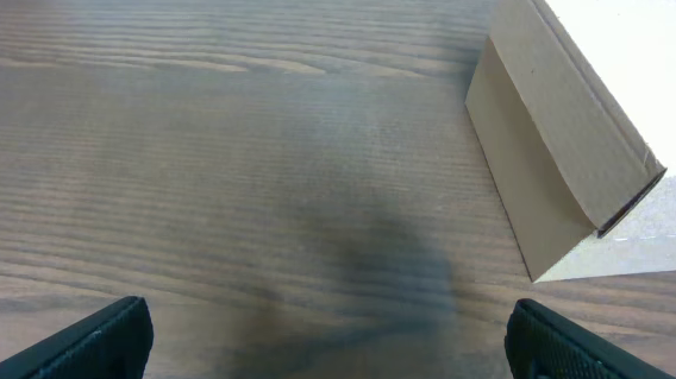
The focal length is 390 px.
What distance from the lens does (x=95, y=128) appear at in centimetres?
26.1

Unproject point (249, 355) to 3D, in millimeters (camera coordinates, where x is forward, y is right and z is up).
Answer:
(183, -42, -79)

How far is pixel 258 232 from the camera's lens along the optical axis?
218mm

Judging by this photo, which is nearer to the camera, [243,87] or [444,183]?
[444,183]

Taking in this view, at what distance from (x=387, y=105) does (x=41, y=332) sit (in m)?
0.24

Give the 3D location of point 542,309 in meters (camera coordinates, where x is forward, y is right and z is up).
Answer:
(0.089, 0.046, -0.027)

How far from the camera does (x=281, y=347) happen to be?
185 millimetres

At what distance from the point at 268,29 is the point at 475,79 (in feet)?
0.58

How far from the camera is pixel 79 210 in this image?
22.5 centimetres

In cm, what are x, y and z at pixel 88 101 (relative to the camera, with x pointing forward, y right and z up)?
(27.6, -18.4, 6.5)

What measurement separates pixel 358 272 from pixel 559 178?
105mm

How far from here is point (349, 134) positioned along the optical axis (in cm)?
25.9

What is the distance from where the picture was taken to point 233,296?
0.20 meters

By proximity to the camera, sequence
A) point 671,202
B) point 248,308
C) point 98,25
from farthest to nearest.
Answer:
point 98,25, point 248,308, point 671,202

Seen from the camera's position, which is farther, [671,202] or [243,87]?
[243,87]

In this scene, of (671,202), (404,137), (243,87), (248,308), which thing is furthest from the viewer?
(243,87)

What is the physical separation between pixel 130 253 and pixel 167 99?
0.12m

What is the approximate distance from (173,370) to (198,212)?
8.6 cm

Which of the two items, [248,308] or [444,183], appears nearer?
[248,308]

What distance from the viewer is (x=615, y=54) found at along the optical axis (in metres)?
0.14

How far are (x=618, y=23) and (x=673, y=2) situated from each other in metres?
0.03

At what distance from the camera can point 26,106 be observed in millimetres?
273

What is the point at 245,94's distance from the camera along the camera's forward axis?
0.918 feet
